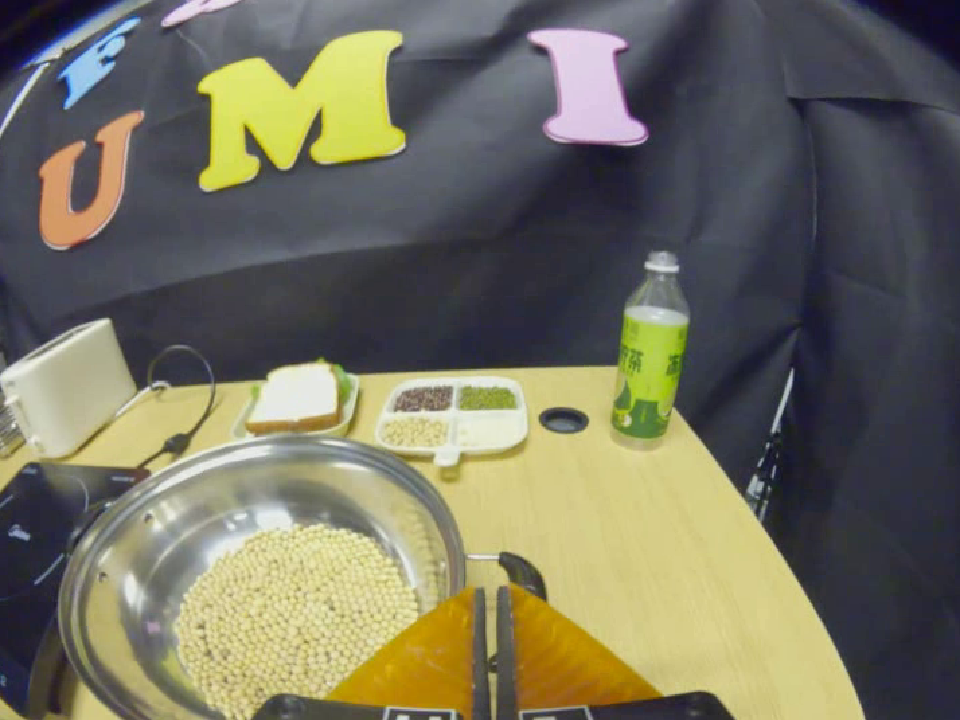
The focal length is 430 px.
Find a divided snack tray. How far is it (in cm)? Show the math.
Position in the image: (484, 431)
Edge pixels: (378, 421), (527, 421)
Apparent size = 527 - 378 = 149 px
Real size ≈ 16.5 cm
Distance from the camera = focal length * real size / apparent size = 430 * 16.5 / 149 = 47.6 cm
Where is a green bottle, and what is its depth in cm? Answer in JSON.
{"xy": [658, 310], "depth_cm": 35.3}
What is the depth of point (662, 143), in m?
0.54
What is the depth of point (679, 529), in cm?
31.4
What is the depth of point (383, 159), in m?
0.54
